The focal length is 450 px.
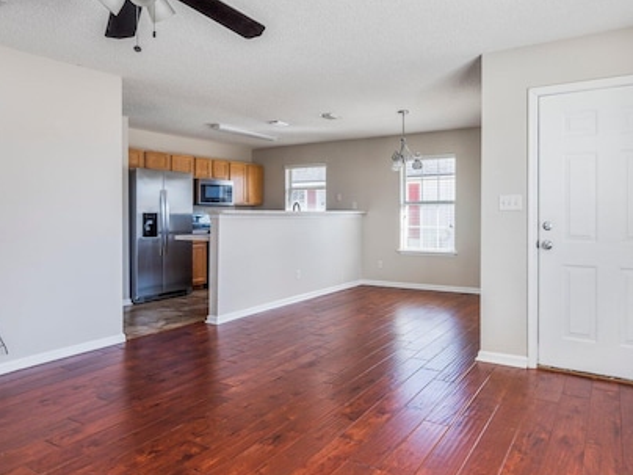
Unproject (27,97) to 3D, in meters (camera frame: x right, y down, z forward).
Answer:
(-2.24, -1.09, 3.61)

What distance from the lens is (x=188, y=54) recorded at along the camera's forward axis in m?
3.62

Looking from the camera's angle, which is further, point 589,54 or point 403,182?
point 403,182

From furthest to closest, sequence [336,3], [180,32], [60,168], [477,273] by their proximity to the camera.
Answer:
[477,273] → [60,168] → [180,32] → [336,3]

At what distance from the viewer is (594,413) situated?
2.57 meters

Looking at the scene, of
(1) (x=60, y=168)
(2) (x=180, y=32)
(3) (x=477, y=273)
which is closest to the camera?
(2) (x=180, y=32)

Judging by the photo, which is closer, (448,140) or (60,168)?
(60,168)

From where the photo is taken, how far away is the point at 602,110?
298 centimetres

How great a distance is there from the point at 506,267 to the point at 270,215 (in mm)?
3071

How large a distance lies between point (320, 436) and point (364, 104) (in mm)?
3812

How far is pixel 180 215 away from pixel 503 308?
15.9ft

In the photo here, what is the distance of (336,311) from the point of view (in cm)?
549

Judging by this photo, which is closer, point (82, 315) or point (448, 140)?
point (82, 315)

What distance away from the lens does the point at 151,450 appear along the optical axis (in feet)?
7.63

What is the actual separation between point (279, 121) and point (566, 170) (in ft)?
13.1

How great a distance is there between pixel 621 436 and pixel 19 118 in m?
4.55

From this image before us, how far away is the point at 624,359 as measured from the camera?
9.81 ft

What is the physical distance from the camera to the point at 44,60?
3684 millimetres

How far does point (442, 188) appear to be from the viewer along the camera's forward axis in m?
6.86

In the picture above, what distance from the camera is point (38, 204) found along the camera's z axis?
12.1ft

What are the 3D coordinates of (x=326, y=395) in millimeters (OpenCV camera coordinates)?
(79, 1037, 2956)

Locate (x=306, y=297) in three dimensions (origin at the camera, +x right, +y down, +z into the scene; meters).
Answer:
(-0.12, 0.82, 6.24)

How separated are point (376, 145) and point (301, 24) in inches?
177
